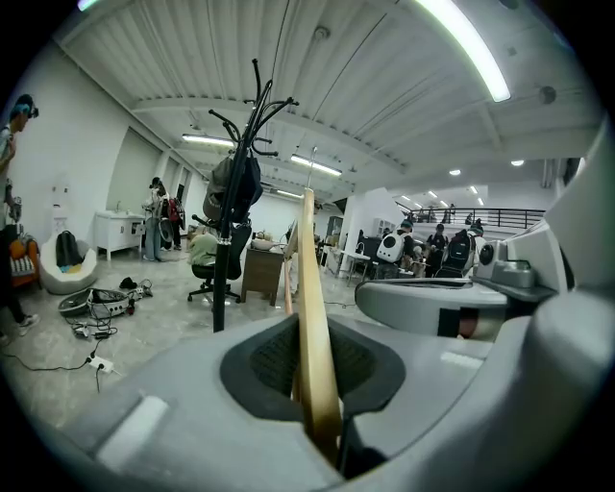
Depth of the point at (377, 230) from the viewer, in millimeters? 4434 mm
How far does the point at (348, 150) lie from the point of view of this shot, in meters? 2.67 m
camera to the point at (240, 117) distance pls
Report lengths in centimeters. 202 cm
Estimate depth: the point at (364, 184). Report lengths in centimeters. 400 cm
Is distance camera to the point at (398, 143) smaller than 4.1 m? yes
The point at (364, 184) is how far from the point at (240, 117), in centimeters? 358 cm
